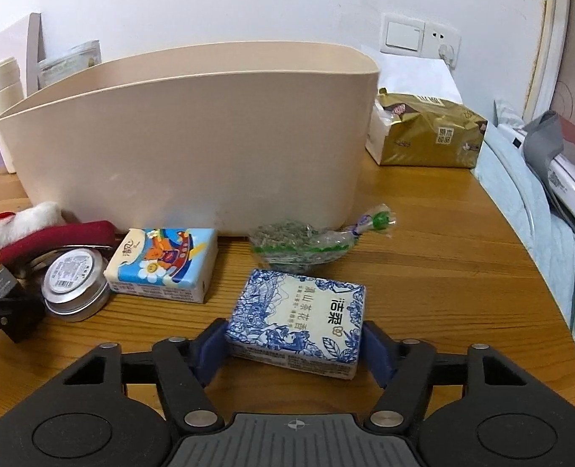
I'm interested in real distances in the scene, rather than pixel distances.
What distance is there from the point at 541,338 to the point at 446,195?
0.546 feet

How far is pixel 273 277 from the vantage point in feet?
0.51

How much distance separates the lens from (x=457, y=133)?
0.954 feet

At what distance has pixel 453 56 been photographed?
518mm

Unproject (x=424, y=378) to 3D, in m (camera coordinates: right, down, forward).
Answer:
(0.035, 0.037, 0.070)

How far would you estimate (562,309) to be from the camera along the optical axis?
0.32 m

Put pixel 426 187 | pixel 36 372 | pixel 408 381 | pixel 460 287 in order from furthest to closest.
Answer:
pixel 426 187 → pixel 460 287 → pixel 36 372 → pixel 408 381

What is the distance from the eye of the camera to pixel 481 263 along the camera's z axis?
0.677ft

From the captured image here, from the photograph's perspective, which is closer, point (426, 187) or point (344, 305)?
point (344, 305)

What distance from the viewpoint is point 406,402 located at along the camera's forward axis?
0.198ft

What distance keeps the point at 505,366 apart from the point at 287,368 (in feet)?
0.34

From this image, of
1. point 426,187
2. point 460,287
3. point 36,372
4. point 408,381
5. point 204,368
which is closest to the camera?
point 408,381

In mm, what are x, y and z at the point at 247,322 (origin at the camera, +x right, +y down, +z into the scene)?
(-17, 38, 130)

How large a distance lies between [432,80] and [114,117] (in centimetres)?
35.6

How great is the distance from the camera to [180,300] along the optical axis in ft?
0.58

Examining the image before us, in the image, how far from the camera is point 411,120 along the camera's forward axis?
0.919ft

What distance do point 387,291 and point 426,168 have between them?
0.19 metres

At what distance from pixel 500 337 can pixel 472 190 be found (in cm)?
18.6

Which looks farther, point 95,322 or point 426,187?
point 426,187

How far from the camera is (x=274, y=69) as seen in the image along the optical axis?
306 millimetres

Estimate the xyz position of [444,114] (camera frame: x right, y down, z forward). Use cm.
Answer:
(16.3, -12.8, 28.7)

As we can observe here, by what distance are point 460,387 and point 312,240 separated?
0.11 metres

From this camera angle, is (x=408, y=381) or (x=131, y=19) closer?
(x=408, y=381)
